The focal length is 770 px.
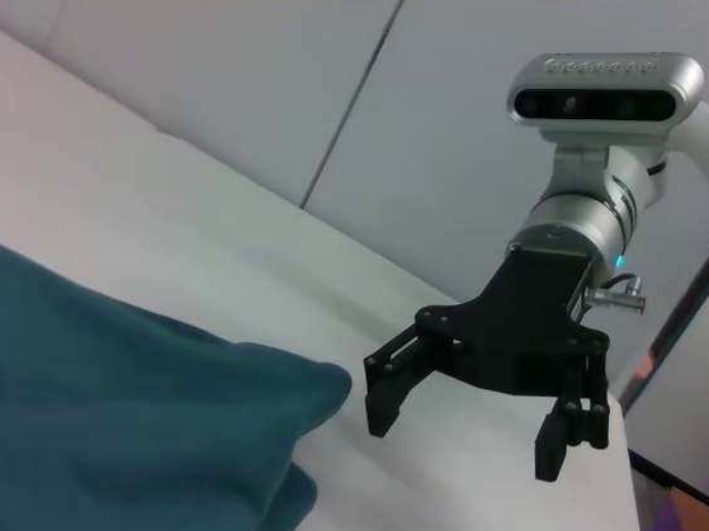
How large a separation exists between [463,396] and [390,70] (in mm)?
401

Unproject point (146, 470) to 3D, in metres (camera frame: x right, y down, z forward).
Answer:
(-0.090, 0.089, 0.335)

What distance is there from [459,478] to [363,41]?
531 millimetres

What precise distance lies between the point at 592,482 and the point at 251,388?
10.87 inches

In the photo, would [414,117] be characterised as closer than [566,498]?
No

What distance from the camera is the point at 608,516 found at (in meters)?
0.527

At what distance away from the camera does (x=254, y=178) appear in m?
0.906

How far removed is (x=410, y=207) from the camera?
0.865 m

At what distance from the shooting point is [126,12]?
913mm

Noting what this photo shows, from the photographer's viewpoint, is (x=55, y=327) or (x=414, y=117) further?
(x=414, y=117)

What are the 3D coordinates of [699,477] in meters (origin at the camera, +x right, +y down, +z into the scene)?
(1.180, 0.727, 2.712)

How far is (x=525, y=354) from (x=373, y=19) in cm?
58.2

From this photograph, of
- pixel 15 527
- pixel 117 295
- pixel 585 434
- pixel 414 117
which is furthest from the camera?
pixel 414 117

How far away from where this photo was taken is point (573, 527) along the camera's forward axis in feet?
1.605

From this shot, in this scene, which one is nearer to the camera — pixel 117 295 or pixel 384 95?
pixel 117 295

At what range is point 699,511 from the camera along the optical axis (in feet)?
8.115

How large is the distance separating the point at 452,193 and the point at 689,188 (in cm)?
23.5

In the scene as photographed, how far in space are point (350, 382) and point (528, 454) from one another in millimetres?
156

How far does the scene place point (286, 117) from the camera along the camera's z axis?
34.92 inches

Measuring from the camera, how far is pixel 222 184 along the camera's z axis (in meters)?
0.818

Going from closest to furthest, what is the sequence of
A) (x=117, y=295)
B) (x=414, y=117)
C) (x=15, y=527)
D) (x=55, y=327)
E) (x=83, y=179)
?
(x=15, y=527), (x=55, y=327), (x=117, y=295), (x=83, y=179), (x=414, y=117)

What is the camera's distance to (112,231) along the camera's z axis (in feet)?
1.840

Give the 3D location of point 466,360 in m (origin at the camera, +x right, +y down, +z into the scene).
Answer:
(0.052, 0.045, 0.365)
